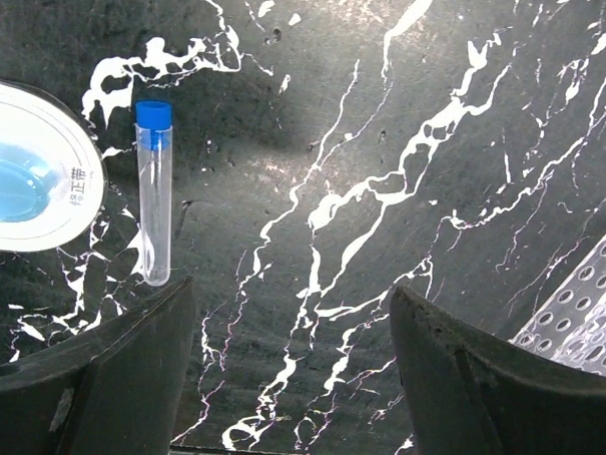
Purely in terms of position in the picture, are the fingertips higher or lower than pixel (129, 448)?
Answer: higher
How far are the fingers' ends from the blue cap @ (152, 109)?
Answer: ~8.3 cm
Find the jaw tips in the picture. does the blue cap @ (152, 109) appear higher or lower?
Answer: higher
